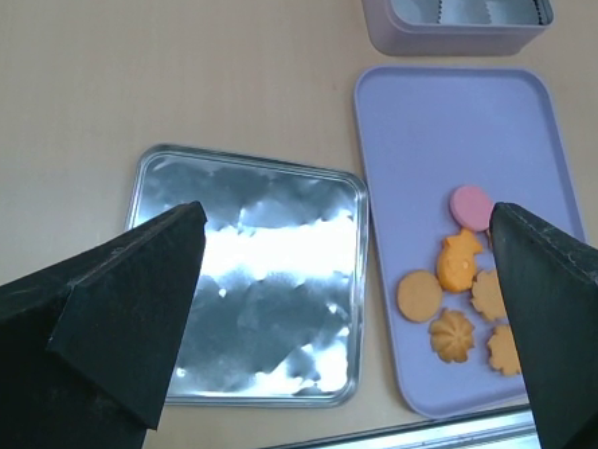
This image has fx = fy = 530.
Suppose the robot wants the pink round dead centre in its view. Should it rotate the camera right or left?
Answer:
Right
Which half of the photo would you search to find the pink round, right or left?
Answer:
Right
